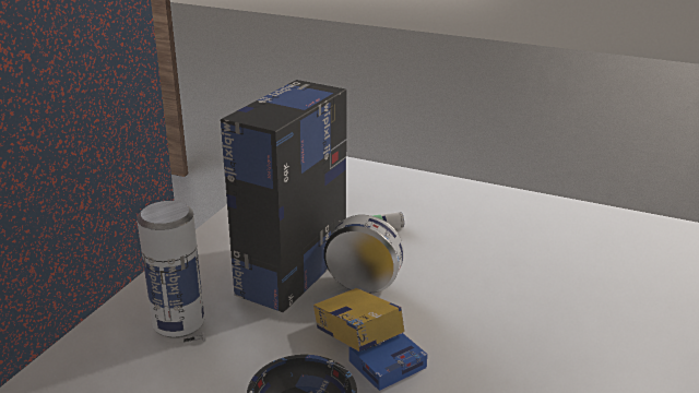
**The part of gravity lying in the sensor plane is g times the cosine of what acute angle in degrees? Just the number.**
28

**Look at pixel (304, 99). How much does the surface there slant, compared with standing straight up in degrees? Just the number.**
90

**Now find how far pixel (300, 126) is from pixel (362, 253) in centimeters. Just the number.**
15.8

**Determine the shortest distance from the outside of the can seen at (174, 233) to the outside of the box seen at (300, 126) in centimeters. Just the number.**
4.5

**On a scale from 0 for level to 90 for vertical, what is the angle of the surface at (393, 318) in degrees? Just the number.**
74

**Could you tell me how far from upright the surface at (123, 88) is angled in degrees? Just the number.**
0

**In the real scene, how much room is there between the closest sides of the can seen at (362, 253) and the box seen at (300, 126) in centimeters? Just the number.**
0.7

